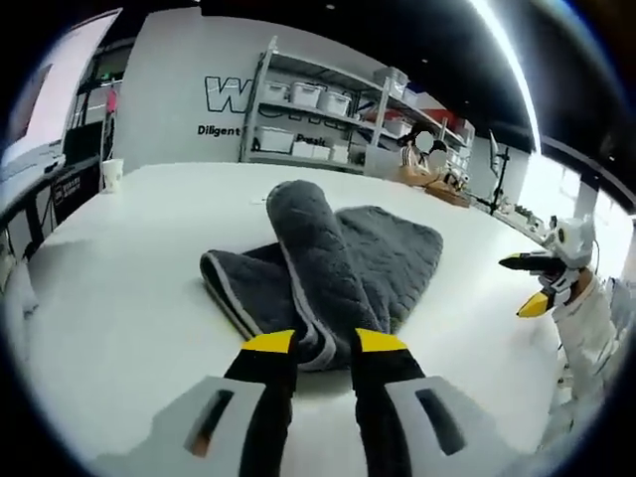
(1) The spot at pixel (192, 372) — depth? Use a full sentence.
Solution: The distance from the camera to the spot at pixel (192, 372) is 10.1 cm.
(2) What's the camera-distance offset of the spot at pixel (163, 180) beyond the dark grey quilted towel at (368, 258)? Use a full sentence.
Solution: Relative to the dark grey quilted towel at (368, 258), the spot at pixel (163, 180) is further back by 24.7 cm.
(3) The spot at pixel (490, 318) and the spot at pixel (186, 374): which is further from the camera? Use a full sentence.
Solution: Of the spot at pixel (490, 318) and the spot at pixel (186, 374), the one with the larger depth is the spot at pixel (490, 318).
